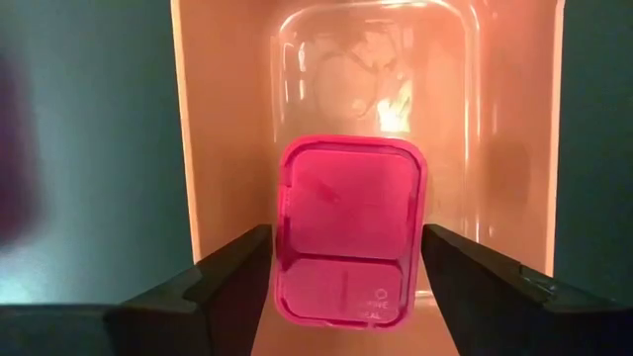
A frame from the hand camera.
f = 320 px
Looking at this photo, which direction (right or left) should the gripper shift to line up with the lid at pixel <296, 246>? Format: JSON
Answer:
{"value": "left"}
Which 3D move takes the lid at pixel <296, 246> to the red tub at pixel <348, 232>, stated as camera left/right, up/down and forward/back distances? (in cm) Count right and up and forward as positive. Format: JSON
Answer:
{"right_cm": 1.7, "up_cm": 0.5, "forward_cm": -0.1}
